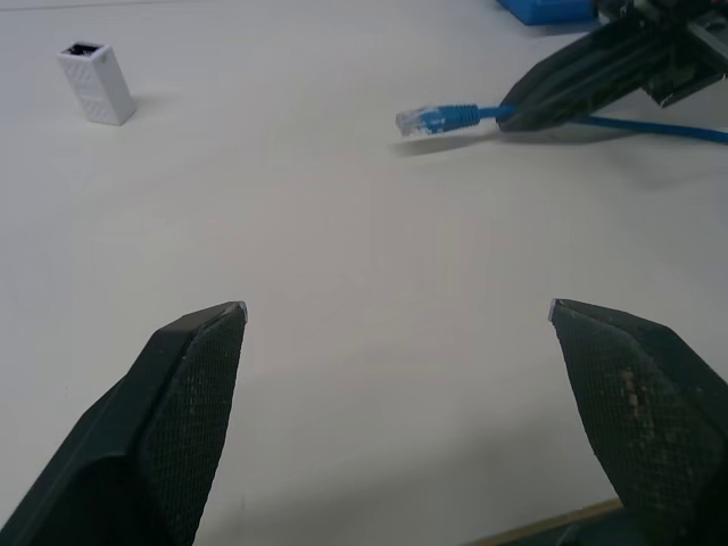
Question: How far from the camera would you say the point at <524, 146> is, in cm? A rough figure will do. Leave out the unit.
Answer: 23

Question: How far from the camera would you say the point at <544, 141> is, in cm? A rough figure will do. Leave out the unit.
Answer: 23

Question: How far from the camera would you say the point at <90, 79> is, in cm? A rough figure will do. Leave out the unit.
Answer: 21

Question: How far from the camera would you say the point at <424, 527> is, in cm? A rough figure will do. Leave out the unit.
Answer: 12

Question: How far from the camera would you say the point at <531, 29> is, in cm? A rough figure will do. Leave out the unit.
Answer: 32

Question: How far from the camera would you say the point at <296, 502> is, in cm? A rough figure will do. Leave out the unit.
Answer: 11

